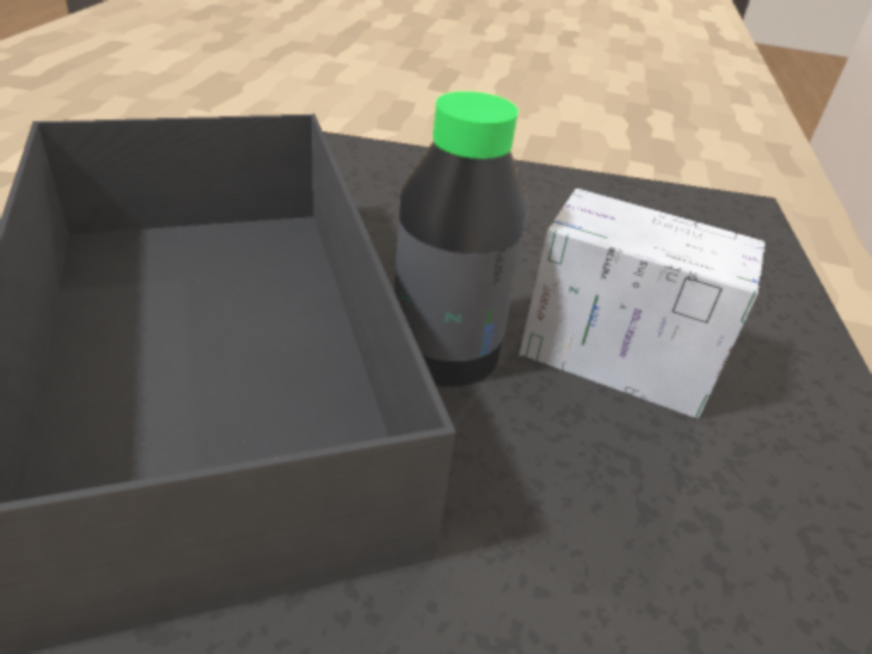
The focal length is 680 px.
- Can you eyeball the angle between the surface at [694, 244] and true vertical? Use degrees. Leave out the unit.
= 90
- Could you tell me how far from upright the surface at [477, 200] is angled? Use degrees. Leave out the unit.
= 28
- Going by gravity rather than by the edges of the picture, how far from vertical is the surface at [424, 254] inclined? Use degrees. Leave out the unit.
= 0
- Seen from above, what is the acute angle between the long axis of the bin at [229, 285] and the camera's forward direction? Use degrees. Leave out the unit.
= 22
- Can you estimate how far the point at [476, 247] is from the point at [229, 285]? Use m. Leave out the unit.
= 0.143
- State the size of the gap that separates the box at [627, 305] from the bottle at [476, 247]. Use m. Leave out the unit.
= 0.010
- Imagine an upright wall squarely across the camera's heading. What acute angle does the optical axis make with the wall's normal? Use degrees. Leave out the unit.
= 38
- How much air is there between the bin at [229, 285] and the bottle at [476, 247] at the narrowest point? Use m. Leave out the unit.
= 0.012
